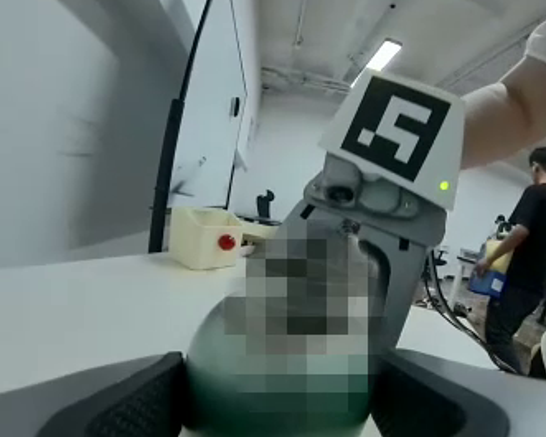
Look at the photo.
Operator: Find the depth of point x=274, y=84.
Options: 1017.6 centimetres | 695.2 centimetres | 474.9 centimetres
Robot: 474.9 centimetres
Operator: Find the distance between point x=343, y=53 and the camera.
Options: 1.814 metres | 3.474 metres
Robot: 3.474 metres
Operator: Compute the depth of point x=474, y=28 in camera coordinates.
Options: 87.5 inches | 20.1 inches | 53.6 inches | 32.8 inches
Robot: 87.5 inches
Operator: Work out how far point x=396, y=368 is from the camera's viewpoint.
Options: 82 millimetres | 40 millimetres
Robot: 82 millimetres
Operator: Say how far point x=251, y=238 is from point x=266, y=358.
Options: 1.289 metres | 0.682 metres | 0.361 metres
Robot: 1.289 metres
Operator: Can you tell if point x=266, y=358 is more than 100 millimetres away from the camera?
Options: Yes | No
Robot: No
